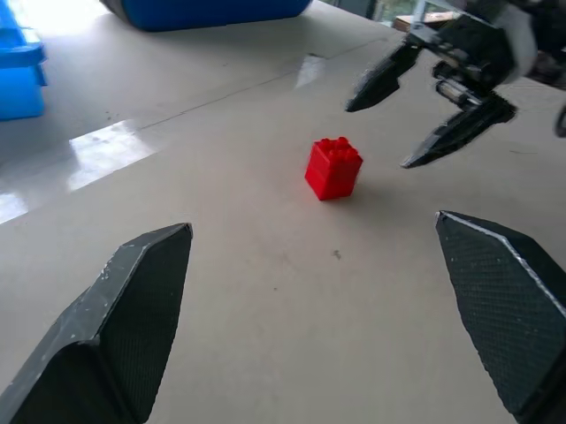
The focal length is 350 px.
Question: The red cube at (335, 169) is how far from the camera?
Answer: Estimated at 26.2 centimeters.

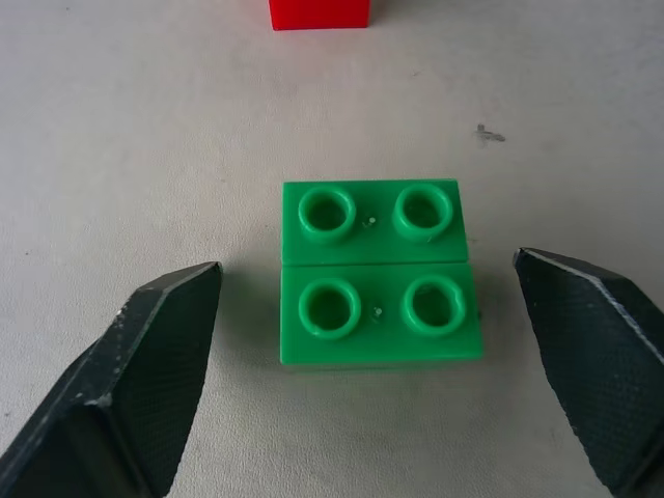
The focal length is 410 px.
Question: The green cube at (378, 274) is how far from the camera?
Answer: Estimated at 7.8 centimeters.

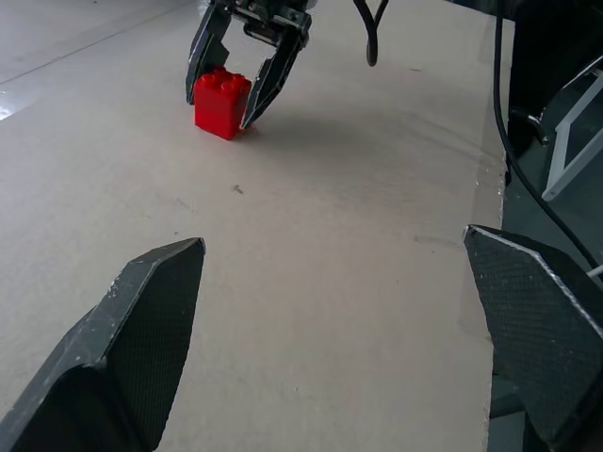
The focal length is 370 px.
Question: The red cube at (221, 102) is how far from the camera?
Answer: Estimated at 26.3 centimeters.

